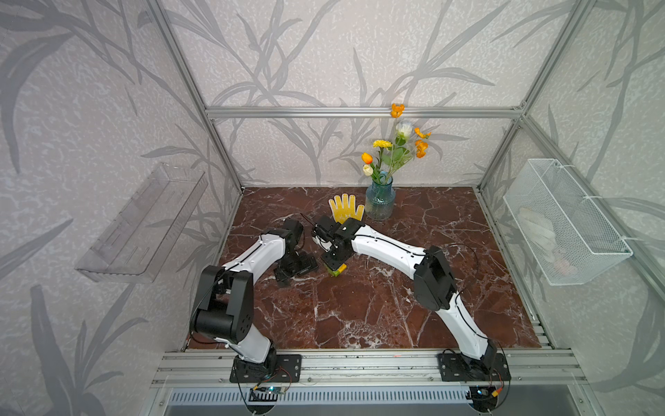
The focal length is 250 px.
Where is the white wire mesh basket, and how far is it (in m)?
(576, 242), 0.618 m
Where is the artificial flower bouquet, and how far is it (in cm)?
(391, 157), 96.8 cm
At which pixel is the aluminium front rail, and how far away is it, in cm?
(533, 368), 76.8 cm
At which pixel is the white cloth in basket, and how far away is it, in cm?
(540, 230), 78.9 cm
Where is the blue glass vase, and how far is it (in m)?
(380, 195), 1.056 m
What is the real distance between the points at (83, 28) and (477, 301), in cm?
128.2
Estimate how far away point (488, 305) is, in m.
0.878
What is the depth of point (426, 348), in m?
0.792
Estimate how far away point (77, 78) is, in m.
0.535
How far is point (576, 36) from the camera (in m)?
0.757
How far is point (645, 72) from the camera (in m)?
0.592
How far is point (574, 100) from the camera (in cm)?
77.5
